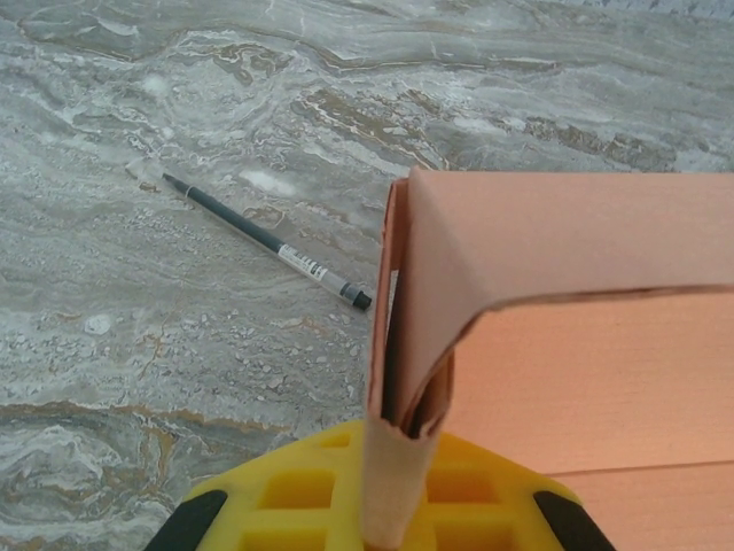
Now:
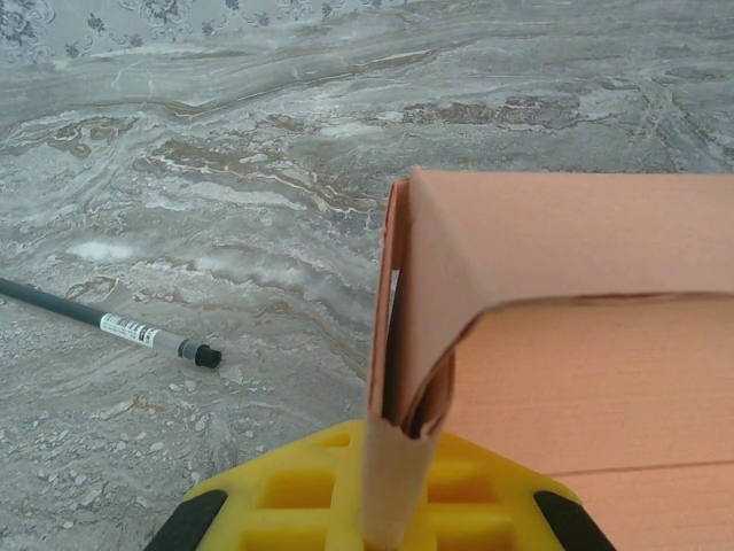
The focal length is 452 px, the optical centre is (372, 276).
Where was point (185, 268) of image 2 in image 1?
[339, 218]
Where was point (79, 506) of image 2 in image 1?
[267, 387]
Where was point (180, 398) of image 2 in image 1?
[338, 327]
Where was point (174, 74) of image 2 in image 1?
[323, 17]
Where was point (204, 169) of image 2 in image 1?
[353, 128]
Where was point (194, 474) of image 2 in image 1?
[349, 387]
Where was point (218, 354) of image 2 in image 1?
[370, 301]
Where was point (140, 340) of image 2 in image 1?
[311, 273]
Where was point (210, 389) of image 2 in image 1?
[360, 326]
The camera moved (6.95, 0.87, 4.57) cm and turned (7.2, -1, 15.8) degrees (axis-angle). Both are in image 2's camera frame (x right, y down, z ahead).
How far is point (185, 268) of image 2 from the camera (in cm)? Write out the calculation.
Match in image 1: (339, 218)
Lens distortion: small
Without the rotation = (339, 218) rotated by (-7.2, 1, -15.8) degrees = (340, 284)
Parallax in x = 340 - 185 = 155 px
Pixels from centre = 340 - 372 = -32 px
Depth = (focal length × move right - pixels from centre × move ahead) / parallax = (452 × 6.95 - (-32) × 4.57) / 155 = (3141.4 - (-146.24)) / 155 = 3287.64 / 155 = 21.2 cm
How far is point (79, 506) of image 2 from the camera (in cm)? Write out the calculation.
Match in image 1: (267, 387)
Lens distortion: small
Without the rotation = (267, 387) rotated by (-7.2, 1, -15.8) degrees = (314, 473)
Parallax in x = 314 - 79 = 235 px
Pixels from centre = 314 - 372 = -58 px
Depth = (focal length × move right - pixels from centre × move ahead) / parallax = (452 × 6.95 - (-58) × 4.57) / 235 = (3141.4 - (-265.06)) / 235 = 3406.46 / 235 = 14.5 cm
